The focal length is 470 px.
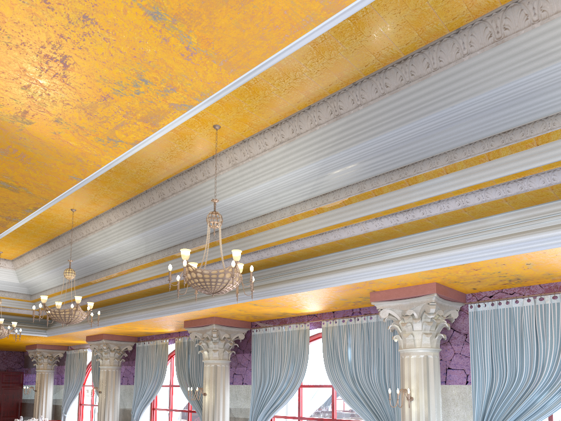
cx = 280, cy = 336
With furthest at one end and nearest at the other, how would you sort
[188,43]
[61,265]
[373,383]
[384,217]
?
1. [61,265]
2. [373,383]
3. [384,217]
4. [188,43]

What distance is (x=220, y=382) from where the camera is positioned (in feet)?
32.8

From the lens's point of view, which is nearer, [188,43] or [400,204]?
[188,43]

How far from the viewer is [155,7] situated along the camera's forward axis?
5.94ft

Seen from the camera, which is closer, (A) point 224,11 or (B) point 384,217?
(A) point 224,11

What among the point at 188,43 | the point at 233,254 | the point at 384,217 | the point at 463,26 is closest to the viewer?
the point at 188,43

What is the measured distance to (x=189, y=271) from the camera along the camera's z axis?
17.2ft

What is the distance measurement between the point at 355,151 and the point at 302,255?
6.92 feet

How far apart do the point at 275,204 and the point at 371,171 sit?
4.99 ft

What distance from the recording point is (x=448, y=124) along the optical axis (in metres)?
4.72

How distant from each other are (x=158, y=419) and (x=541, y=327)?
10387 millimetres

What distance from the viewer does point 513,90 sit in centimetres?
421

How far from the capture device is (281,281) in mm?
7457

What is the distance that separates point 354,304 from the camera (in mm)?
8184

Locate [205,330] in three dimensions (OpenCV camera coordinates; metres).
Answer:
(-1.60, -0.14, 10.04)

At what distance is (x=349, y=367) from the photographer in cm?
840

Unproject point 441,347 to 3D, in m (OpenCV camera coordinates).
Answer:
(2.55, 0.18, 7.43)

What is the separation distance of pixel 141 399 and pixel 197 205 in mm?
7387

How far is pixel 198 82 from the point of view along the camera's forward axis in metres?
2.25

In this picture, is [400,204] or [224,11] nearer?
[224,11]

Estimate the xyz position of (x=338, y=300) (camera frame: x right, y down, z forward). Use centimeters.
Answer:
(97, -60, 784)

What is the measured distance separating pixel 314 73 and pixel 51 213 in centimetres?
596

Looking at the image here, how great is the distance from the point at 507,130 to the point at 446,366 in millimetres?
3769
